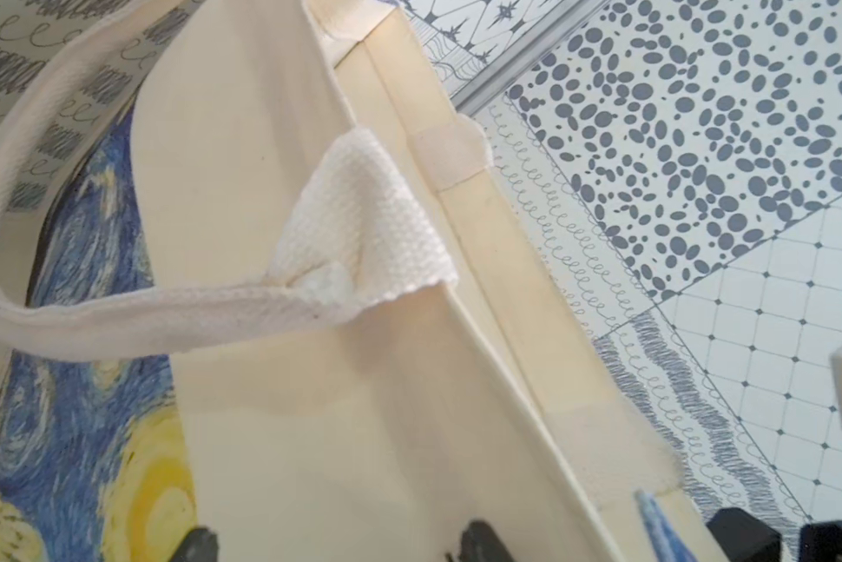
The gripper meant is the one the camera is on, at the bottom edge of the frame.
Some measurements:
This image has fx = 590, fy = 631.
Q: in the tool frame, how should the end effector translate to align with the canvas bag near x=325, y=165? Shift it 0.1 in to the left and 1.8 in up.
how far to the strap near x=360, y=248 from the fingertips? approx 1.9 in
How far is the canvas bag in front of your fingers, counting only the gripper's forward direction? 1.8 in forward.
